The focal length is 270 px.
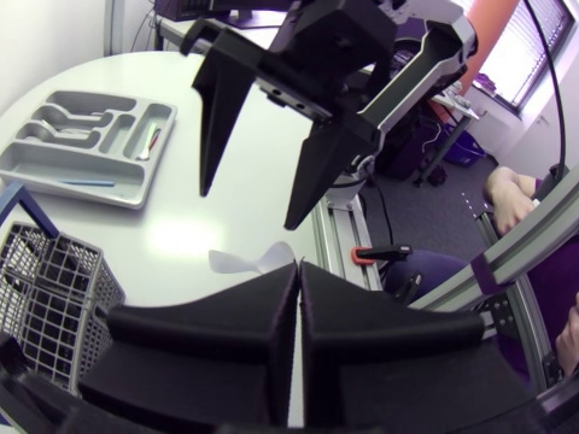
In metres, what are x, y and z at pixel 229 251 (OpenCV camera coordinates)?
(-0.092, 0.053, 0.413)

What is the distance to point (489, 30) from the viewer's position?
4.280 ft

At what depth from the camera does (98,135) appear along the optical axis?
41.4 centimetres

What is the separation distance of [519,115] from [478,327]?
4104 mm

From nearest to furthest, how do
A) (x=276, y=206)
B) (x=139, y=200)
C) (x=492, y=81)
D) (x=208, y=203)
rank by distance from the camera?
(x=139, y=200), (x=208, y=203), (x=276, y=206), (x=492, y=81)

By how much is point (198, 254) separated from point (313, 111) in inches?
11.53

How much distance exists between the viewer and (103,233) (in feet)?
1.17

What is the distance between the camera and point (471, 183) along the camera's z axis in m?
2.32

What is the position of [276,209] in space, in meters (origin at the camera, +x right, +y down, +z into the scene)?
(-0.023, -0.014, 0.490)

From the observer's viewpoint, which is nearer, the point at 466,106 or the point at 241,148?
the point at 241,148

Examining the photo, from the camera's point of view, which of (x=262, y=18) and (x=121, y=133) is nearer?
(x=121, y=133)

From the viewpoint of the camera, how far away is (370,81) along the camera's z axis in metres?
0.96

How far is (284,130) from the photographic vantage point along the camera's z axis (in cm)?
64.2

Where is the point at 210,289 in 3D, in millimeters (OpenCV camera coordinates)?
(-112, 104, 366)

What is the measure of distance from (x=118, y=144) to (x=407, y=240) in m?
1.57

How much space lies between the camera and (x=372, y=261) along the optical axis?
415 millimetres

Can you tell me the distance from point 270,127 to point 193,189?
0.27m

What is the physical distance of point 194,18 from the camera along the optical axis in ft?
3.40

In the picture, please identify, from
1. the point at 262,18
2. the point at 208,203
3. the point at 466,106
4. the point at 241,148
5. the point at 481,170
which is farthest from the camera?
the point at 481,170

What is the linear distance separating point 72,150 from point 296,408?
0.54 meters

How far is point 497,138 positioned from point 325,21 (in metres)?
3.82

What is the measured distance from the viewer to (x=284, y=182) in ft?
1.76

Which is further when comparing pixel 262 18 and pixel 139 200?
pixel 262 18
